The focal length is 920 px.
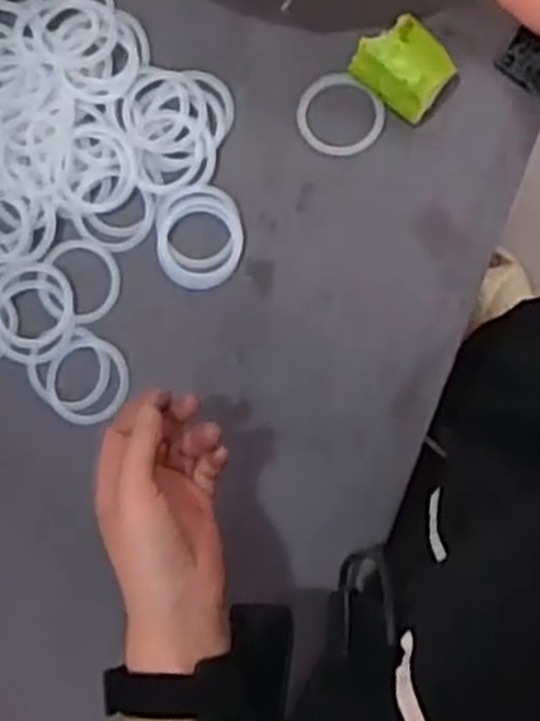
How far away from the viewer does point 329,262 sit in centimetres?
63.3

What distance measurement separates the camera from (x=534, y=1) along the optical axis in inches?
14.82

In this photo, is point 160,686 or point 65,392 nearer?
point 160,686

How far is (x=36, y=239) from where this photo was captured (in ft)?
2.099

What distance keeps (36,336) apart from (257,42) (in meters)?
0.259

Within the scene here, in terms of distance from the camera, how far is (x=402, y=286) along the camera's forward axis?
0.629 m

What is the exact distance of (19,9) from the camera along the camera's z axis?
634 millimetres

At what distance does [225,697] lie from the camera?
1.568 feet

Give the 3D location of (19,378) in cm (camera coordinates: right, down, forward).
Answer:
(-17.7, 1.2, 65.6)

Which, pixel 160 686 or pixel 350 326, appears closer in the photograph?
pixel 160 686

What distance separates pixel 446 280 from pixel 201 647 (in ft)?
0.955

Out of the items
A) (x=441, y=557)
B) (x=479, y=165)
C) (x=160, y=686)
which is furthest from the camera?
(x=479, y=165)

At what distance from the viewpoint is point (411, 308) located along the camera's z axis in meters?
0.629

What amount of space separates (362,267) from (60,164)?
21.9 cm

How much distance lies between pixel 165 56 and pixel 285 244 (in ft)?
0.516

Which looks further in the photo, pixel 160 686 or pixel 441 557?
pixel 441 557

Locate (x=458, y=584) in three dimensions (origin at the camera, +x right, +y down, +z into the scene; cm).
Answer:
(10.1, 11.9, 51.3)

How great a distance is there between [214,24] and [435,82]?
0.164 metres

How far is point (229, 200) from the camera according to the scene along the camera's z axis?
2.072 ft

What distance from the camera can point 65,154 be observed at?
622 millimetres

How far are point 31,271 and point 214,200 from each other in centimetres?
13.9

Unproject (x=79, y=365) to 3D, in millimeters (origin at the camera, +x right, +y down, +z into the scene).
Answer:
(-133, 3, 648)

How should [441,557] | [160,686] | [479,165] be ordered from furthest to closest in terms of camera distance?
[479,165] → [441,557] → [160,686]
